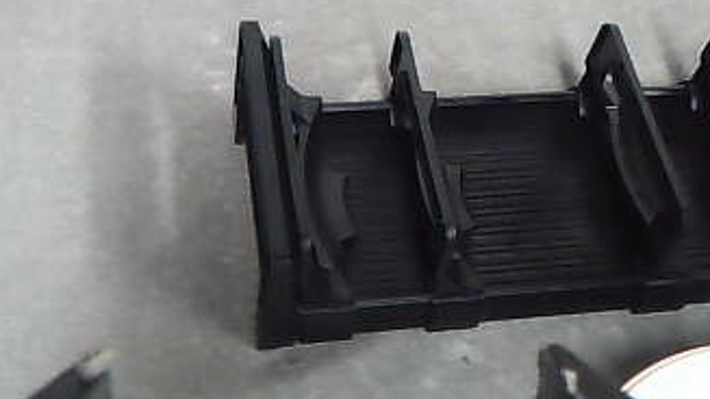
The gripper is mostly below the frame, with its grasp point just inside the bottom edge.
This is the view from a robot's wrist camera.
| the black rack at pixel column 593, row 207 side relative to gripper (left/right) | right |
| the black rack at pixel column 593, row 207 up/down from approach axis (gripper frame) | down: 0.122 m |
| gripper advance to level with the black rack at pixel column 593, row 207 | 0.326 m |
